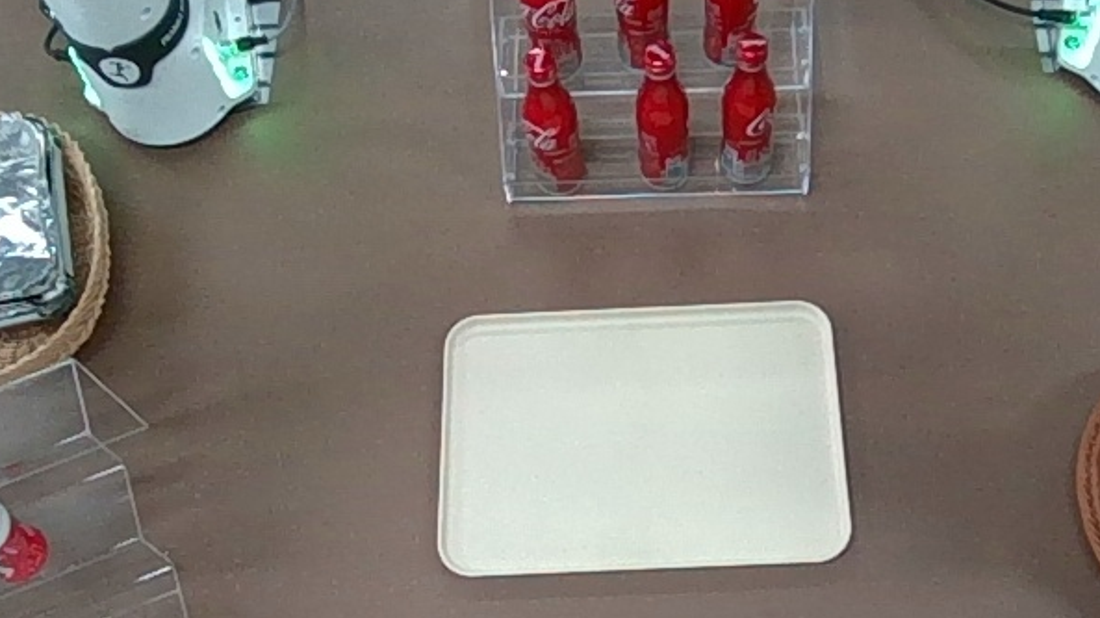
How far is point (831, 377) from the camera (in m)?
1.154
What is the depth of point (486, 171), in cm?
127.0
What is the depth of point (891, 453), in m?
1.127
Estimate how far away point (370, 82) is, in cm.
132.4
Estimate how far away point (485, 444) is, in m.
1.150
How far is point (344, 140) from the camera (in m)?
1.295
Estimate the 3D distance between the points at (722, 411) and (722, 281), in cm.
14.1
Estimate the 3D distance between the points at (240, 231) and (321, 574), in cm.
38.8
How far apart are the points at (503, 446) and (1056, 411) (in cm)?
51.8
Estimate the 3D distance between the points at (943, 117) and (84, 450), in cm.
91.9
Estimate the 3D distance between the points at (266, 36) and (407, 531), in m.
0.604
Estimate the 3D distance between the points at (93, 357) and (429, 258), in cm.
34.6
